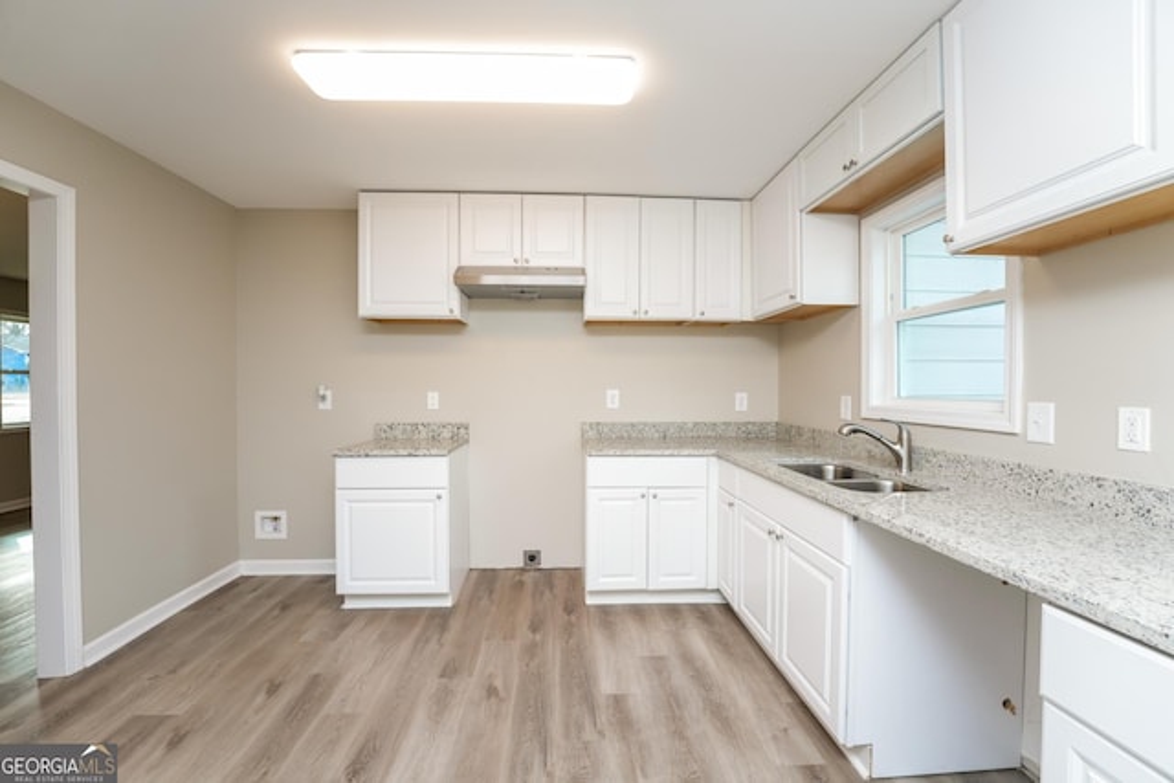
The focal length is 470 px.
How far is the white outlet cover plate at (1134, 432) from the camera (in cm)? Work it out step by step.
Edges: (1134, 407), (1134, 451)
Real size ≈ 11.4 cm
Size in the image = 451 − 407 = 44 px
Distance from the camera = focal length × real size ÷ size in the image = 470 × 11.4 ÷ 44 = 121.8 cm
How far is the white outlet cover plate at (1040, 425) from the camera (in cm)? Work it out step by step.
Edges: (1041, 401), (1041, 443)
Real size ≈ 12.7 cm
Size in the image = 443 − 401 = 42 px
Distance from the camera = focal length × real size ÷ size in the image = 470 × 12.7 ÷ 42 = 142.1 cm
